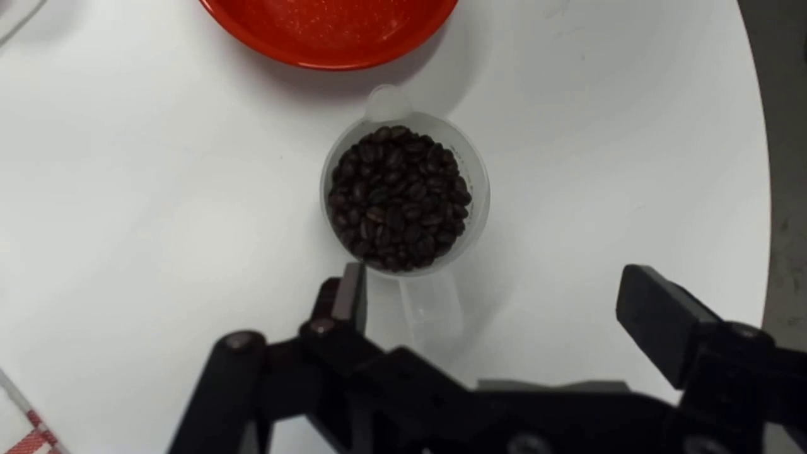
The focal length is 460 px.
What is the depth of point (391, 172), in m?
0.23
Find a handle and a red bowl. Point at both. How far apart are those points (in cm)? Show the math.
Handle: pixel (432, 309), depth ≈ 30.9 cm
Red bowl: pixel (335, 35), depth ≈ 30.6 cm
Offset across the image ≈ 19.3 cm
Depth offset = 30.9 - 30.6 = 0.3 cm
Total distance = sqrt(offset across the image^2 + depth offset^2) = sqrt(19.3^2 + 0.3^2) = 19.3 cm
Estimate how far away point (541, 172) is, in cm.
32.5
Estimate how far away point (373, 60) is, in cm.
25.5
